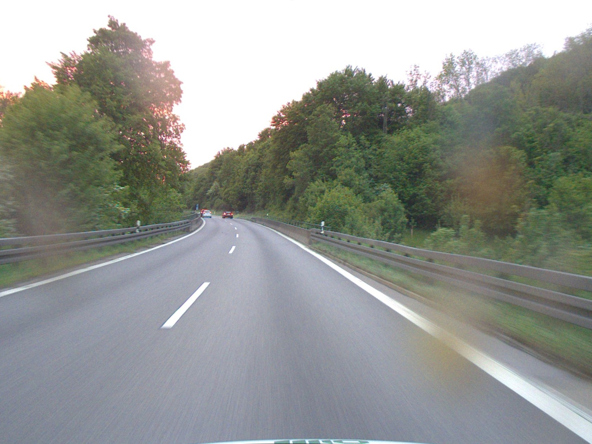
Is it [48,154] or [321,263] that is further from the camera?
[48,154]

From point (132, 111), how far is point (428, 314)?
43909 millimetres

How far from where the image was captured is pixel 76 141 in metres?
25.7

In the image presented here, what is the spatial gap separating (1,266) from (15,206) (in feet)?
35.9

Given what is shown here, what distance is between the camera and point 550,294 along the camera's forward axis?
24.9 ft

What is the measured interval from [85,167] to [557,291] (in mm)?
21528

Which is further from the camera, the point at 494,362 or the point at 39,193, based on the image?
the point at 39,193

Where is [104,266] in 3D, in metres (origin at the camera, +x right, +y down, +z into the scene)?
(-6.12, 1.35, 19.08)

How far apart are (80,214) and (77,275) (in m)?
9.81

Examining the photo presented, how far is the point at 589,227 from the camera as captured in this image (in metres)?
20.2

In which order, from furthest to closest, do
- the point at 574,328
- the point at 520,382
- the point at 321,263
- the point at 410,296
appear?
the point at 321,263 → the point at 410,296 → the point at 574,328 → the point at 520,382

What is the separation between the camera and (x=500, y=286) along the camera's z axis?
9.26 meters

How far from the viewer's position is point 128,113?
1982 inches

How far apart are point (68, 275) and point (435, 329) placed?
11.0 m

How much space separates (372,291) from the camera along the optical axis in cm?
1332

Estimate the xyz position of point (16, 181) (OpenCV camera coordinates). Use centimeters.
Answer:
(-1133, -155, 2405)

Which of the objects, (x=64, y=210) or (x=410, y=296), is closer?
(x=410, y=296)

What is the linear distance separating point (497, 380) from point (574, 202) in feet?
183

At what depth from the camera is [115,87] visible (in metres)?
48.6

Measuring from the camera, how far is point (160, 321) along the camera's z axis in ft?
29.9

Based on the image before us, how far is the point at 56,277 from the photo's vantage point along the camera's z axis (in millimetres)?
15404

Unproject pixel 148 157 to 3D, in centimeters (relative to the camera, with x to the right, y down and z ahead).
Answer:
(-1238, -520, 5017)

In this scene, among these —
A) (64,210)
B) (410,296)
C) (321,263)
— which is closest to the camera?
(410,296)
